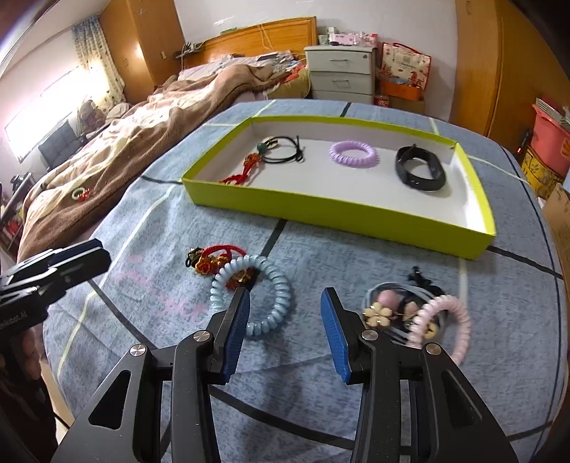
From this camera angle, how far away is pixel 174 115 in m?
0.600

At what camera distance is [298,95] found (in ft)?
3.504

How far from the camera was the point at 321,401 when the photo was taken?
96mm

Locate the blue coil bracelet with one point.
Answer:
(263, 285)

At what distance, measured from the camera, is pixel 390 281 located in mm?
135

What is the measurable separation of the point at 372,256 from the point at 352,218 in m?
0.031

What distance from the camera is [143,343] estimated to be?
12.5cm

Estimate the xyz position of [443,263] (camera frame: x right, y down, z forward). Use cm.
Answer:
(12.1, 1.8, 13.4)

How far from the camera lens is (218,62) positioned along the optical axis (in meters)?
1.338

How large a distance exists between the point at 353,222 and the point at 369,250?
2.4 cm

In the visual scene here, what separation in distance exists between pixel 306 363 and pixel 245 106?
0.460m

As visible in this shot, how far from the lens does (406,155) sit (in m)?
0.196

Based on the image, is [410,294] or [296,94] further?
[296,94]

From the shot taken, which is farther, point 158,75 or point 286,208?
point 158,75

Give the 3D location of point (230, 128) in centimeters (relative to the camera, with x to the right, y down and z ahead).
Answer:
(-9.0, -18.8, 33.0)

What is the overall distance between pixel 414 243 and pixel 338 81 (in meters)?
1.302

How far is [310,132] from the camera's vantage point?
25.5 cm

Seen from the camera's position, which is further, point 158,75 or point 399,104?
point 158,75
